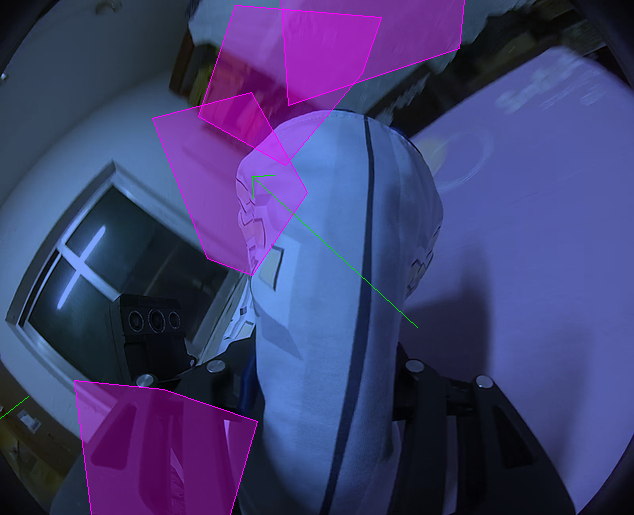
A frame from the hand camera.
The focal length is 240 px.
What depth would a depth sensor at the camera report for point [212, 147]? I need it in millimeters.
~1358 mm

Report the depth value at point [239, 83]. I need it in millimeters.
~1117 mm

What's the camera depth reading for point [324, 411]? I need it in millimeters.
~67 mm

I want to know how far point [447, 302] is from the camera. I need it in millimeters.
~239 mm

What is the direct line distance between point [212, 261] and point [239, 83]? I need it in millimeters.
~1088 mm

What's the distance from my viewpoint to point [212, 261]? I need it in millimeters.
~1356 mm

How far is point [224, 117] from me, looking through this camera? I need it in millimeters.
~1325 mm

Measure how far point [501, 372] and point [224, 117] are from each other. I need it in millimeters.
~1733 mm

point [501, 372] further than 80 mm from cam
Yes

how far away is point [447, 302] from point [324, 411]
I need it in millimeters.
~224 mm

